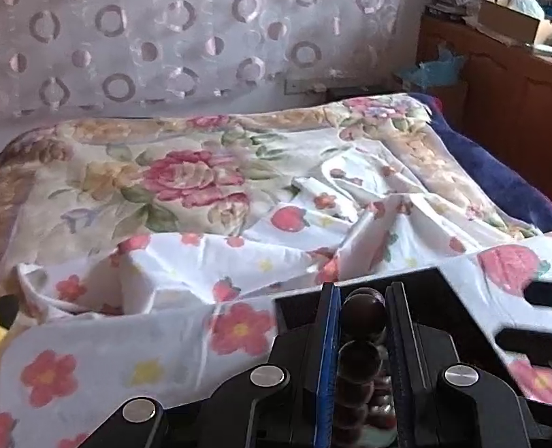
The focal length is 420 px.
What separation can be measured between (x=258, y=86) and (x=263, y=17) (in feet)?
1.156

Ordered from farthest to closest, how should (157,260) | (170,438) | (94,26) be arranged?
(94,26)
(157,260)
(170,438)

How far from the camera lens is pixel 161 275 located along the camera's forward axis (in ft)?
2.043

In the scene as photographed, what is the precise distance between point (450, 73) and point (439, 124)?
2.074 ft

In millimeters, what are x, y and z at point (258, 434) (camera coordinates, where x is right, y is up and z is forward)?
(-5, -40, 73)

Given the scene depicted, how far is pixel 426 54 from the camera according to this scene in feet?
6.568

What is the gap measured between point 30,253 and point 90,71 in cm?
130.8

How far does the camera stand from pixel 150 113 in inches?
76.56

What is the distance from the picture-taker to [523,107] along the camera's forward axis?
4.753 ft

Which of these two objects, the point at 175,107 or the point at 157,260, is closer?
the point at 157,260

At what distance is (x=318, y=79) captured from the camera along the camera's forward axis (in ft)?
6.727

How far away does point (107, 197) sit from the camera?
955 millimetres

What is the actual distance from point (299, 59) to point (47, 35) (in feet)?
4.125

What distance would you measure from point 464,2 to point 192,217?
1733mm

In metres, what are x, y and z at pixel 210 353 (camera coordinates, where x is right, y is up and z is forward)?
(-0.054, -0.101, 0.316)

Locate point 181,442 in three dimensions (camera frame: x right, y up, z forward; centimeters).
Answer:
(-2.1, -4.3, 7.4)

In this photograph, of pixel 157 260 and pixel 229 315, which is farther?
pixel 157 260

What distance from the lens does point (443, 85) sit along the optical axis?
1.708 meters

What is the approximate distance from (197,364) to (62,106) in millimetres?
1893

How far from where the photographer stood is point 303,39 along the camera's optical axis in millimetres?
1914

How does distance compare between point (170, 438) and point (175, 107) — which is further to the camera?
point (175, 107)

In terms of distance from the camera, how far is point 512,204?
0.933 metres

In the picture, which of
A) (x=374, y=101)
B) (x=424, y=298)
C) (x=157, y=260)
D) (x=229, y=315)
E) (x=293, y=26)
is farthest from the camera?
(x=293, y=26)
